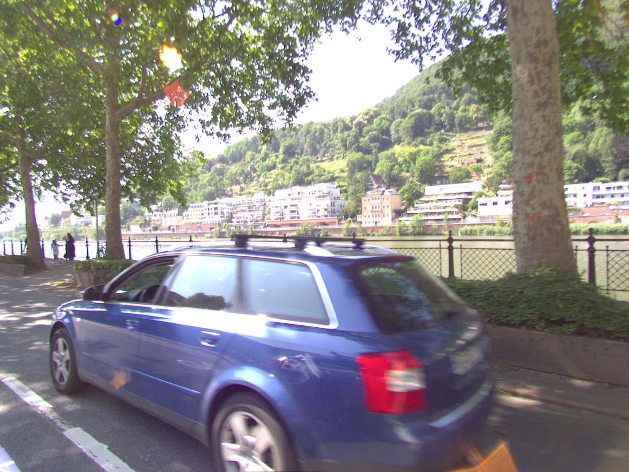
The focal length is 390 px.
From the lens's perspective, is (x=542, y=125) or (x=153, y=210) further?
(x=153, y=210)

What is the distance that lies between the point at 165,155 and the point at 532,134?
16334 mm

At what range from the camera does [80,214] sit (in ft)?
89.3

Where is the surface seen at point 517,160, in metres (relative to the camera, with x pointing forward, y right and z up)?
(5.15, 2.54, 0.92)

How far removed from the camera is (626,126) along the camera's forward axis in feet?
26.6

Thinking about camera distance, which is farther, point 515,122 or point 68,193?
point 68,193

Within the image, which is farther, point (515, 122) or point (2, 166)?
point (2, 166)

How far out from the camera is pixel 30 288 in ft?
38.2

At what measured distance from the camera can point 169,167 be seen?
22323 millimetres

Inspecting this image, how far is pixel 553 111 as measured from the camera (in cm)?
485

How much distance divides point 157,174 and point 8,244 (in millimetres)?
22047

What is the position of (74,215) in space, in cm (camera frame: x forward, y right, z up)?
(2708, -1737, 145)

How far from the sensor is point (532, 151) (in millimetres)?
4998

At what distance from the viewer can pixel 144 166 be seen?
18698 millimetres

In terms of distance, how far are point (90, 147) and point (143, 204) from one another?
4.97m

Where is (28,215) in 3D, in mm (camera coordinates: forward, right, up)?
(17406, -13415, 941)

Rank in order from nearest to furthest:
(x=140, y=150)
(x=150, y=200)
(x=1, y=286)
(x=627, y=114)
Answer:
(x=627, y=114) → (x=1, y=286) → (x=140, y=150) → (x=150, y=200)

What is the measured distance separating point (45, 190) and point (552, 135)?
36.0 metres

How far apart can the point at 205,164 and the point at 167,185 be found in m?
3.01

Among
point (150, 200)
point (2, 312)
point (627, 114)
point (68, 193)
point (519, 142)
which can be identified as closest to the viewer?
point (519, 142)

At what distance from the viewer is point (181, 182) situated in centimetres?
2509

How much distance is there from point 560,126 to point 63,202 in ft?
110

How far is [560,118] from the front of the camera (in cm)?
490
